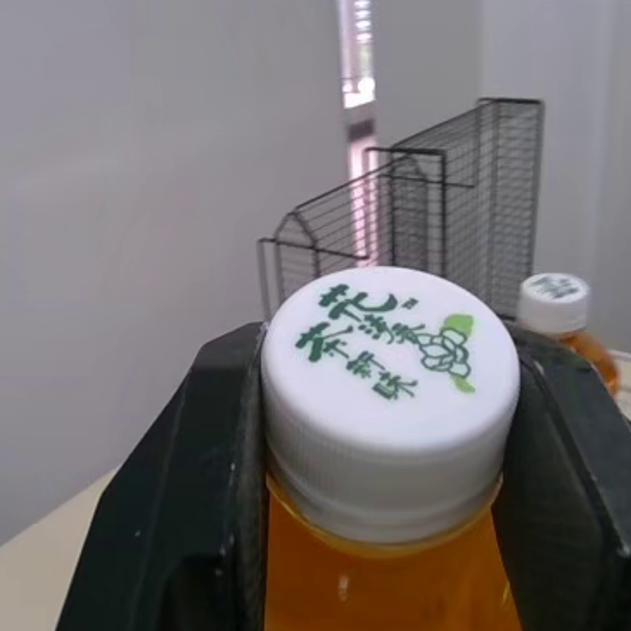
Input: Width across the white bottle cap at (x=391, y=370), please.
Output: About 1.1 inches
